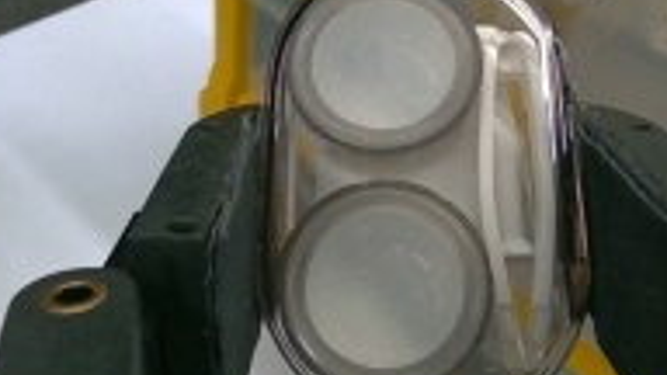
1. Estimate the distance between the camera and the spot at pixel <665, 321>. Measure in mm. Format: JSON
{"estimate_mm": 77}
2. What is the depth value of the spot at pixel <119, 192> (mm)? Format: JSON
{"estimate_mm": 488}
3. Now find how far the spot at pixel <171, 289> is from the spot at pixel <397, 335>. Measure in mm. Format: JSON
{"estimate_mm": 31}
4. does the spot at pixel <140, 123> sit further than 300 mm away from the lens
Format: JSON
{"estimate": true}
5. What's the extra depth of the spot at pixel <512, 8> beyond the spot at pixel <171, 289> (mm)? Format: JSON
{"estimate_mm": 22}
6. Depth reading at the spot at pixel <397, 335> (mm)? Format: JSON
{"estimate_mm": 93}
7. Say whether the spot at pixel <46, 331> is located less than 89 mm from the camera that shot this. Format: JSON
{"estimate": true}
